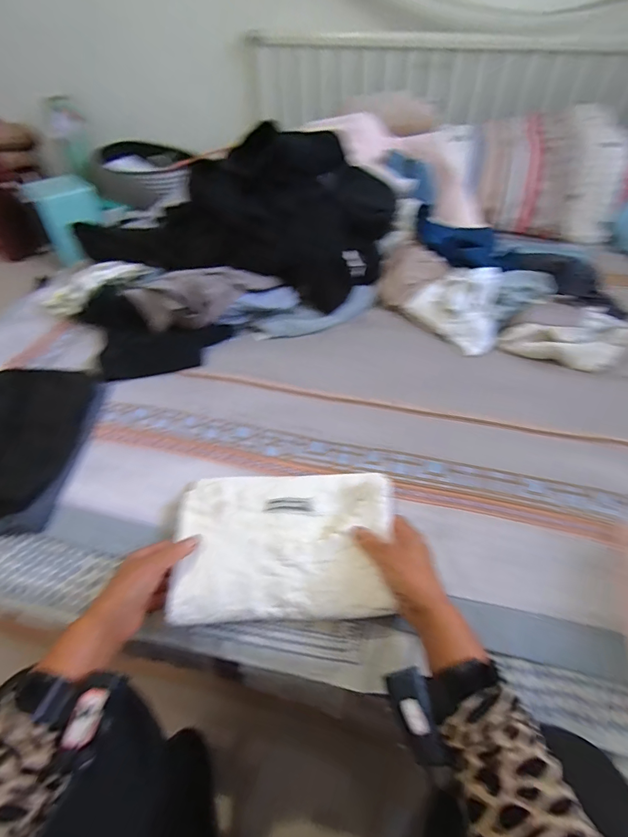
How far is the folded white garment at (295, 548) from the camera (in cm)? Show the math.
Opposite edges: (173, 538), (389, 532)
Real span ≈ 26.7 cm
Span in pixels = √((389 − 173)² + (538 − 532)²) = 216 px
Focal length ≈ 410 px
Distance = focal length × real span / span in pixels = 410 × 26.7 / 216 = 50.7 cm
